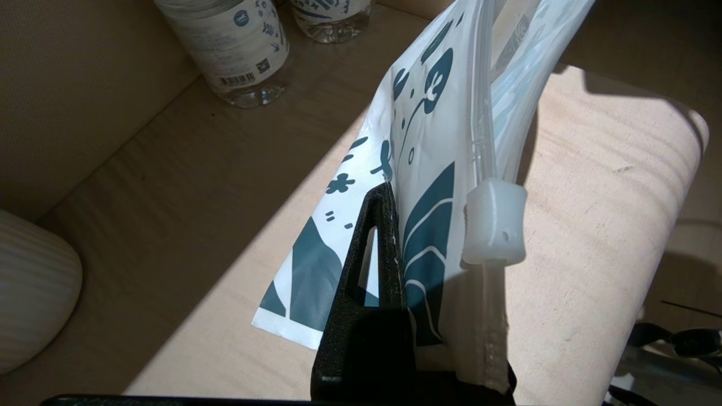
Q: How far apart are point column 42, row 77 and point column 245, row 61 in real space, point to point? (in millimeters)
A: Approx. 124 millimetres.
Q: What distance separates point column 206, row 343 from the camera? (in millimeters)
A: Approx. 207 millimetres.
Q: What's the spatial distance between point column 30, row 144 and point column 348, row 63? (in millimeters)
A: Approx. 228 millimetres.
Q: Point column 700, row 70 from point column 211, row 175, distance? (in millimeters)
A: Approx. 1627 millimetres.
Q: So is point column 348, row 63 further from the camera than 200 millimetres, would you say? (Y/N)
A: Y.
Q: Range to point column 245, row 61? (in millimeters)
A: Approx. 248 millimetres.
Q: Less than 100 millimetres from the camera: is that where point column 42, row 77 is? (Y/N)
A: N.
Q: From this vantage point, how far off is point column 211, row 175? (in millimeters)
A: Approx. 264 millimetres.
